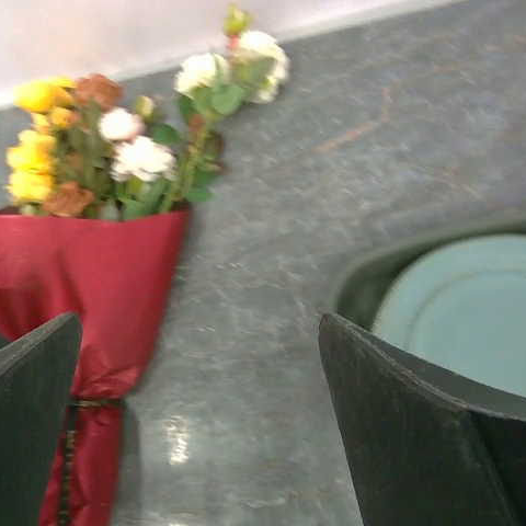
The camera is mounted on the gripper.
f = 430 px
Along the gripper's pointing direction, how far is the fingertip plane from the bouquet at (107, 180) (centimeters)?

30.5 cm

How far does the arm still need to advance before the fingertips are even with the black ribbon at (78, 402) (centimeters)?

8.6 cm

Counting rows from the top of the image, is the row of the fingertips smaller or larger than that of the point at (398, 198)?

Larger

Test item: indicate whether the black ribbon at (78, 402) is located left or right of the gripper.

Left

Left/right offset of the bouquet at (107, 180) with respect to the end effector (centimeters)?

10.4 cm left

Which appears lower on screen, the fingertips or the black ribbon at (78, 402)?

The black ribbon at (78, 402)

